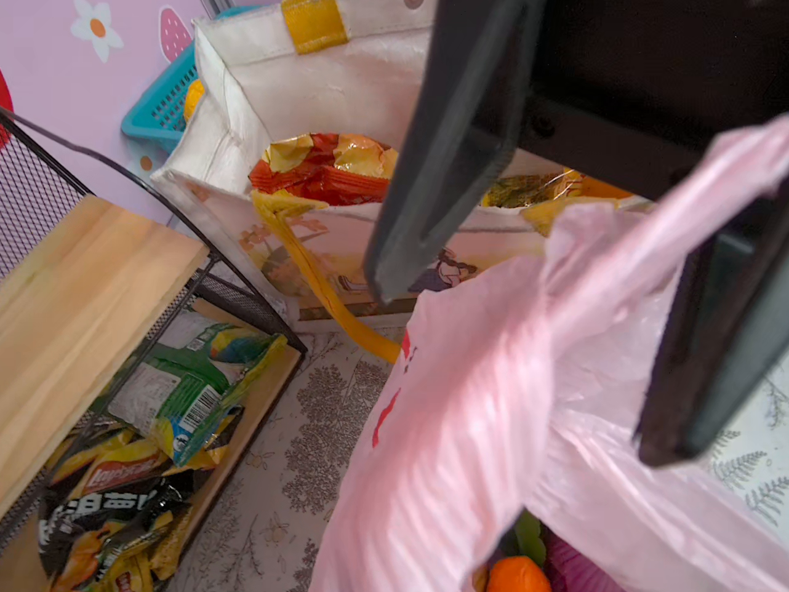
Prompt: Say the carrot near (520, 587) is blown rightward. Does it drift toward the edge or the middle of the image?
(A) the middle
(B) the edge
Response: B

Prompt: If the carrot near (520, 587) slid into the bag handle near (278, 205), which way would the bag handle near (278, 205) get knocked from the camera's view, left or right?
(A) left
(B) right
Response: A

Prompt: Scanning upward from the bottom edge of the image, which of the bag handle near (278, 205) or the carrot near (520, 587) do you hit first?
(A) the bag handle
(B) the carrot
Response: B

